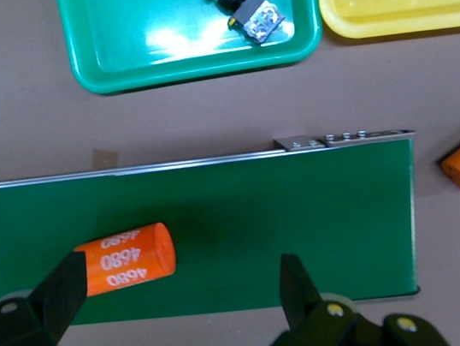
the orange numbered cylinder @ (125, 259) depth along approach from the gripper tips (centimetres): 10.7
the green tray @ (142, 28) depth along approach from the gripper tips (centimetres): 20.5
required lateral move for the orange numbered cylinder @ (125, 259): left
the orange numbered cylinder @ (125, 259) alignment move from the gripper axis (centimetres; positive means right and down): [-5.7, 5.1]
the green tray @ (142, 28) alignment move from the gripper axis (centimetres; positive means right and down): [-5.7, -15.7]
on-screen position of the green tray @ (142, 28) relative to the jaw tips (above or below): above
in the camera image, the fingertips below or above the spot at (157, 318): above
